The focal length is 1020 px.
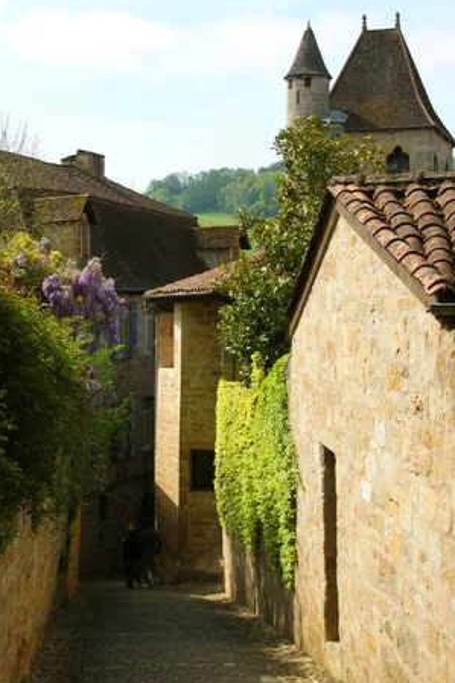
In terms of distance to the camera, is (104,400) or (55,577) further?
(104,400)

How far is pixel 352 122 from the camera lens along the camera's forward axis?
4840 cm

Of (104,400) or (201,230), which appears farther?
(201,230)

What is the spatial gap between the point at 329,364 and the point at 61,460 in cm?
274

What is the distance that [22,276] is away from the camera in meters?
14.5

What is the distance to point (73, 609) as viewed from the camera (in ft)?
53.4

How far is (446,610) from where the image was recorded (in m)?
6.26

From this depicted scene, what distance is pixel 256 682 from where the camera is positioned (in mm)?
10050

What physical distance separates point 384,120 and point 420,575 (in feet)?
143

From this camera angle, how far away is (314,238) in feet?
33.9

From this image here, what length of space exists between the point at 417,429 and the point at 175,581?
17.2 m

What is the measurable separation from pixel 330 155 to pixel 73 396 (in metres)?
10.7

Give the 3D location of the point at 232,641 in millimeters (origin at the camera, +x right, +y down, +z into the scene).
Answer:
(58, 3840, 13212)

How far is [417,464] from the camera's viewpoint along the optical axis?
6.88 metres

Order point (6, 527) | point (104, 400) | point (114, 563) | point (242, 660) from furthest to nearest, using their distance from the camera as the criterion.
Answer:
point (114, 563) → point (104, 400) → point (242, 660) → point (6, 527)

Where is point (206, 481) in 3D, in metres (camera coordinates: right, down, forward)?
(-0.50, 3.26, 23.89)

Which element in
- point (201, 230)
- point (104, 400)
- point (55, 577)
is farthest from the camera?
point (201, 230)

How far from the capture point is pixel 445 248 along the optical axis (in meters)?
7.07

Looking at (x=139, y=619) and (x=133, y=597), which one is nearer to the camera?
(x=139, y=619)

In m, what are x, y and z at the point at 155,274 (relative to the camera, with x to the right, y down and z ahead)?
(-2.14, -2.01, 30.49)

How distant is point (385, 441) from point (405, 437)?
61 centimetres

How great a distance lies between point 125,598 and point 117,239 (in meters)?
14.0

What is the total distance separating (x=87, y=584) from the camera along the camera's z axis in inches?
928
